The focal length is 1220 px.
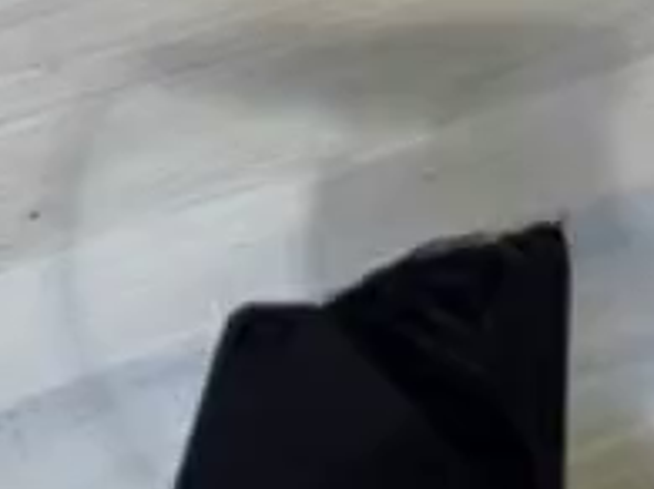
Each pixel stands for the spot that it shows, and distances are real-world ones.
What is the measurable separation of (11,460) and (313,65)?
185 millimetres

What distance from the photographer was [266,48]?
47.2 centimetres

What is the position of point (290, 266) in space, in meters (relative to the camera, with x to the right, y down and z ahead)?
(-0.013, 0.008, 0.481)

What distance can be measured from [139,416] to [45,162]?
4.00 inches

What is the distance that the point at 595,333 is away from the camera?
0.48 m

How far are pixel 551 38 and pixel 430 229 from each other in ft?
0.29

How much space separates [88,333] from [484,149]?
0.536 feet

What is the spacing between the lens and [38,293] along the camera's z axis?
19.12 inches

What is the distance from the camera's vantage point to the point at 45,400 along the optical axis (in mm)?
490

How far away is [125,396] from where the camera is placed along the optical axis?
488 mm

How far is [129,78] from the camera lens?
1.561 ft

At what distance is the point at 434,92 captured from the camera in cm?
47.1

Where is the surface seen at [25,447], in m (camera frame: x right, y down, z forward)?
(-0.109, 0.075, 0.492)

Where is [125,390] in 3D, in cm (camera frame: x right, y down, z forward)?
(-7.3, 5.4, 48.8)

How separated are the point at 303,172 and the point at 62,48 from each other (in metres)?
0.10

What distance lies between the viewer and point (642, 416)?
1.576 feet

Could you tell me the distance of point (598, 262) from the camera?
47.5 centimetres
